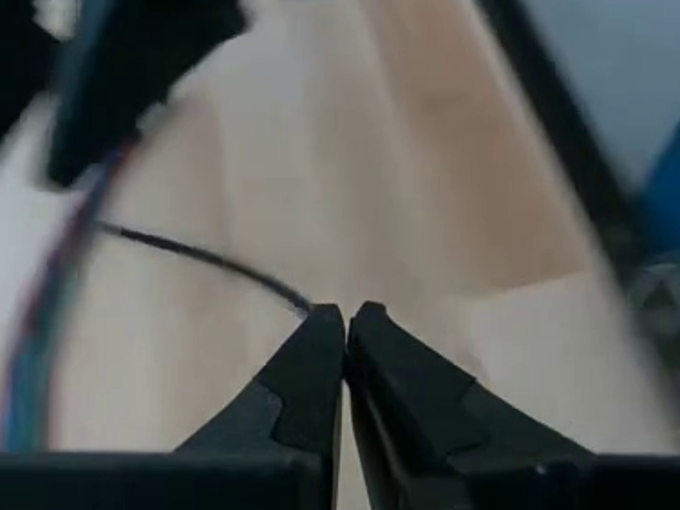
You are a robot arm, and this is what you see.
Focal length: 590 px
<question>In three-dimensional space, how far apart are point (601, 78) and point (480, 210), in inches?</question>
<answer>3.3in</answer>
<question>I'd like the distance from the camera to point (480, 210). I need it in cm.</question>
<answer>24.7cm</answer>
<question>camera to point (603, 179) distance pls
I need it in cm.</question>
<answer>24.1cm</answer>
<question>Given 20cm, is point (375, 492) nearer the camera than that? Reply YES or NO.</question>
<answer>YES</answer>
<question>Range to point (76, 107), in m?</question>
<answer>0.147m</answer>
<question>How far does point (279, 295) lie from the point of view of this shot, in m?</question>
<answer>0.251m</answer>
